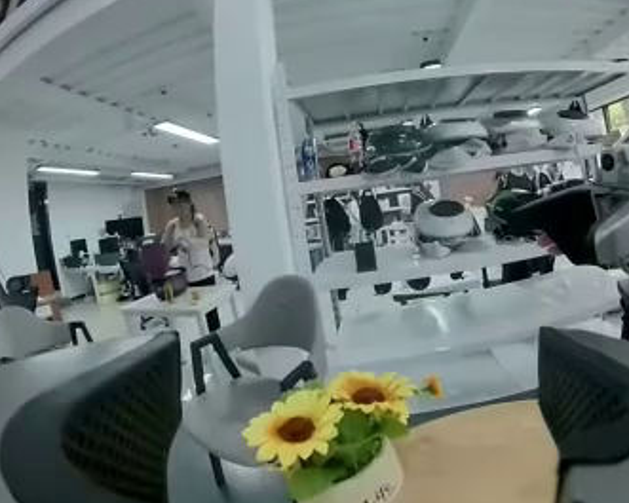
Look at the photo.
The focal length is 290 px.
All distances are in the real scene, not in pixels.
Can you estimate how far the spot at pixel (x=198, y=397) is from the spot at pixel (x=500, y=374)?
about 1.57 meters
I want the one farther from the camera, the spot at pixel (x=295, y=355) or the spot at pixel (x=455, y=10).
the spot at pixel (x=455, y=10)
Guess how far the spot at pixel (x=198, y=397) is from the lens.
about 1.03 meters
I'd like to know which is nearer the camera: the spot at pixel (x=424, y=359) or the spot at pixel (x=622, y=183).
the spot at pixel (x=622, y=183)
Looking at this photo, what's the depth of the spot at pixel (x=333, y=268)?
about 1.46 meters
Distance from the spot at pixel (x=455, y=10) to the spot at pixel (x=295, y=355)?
about 2.76 meters
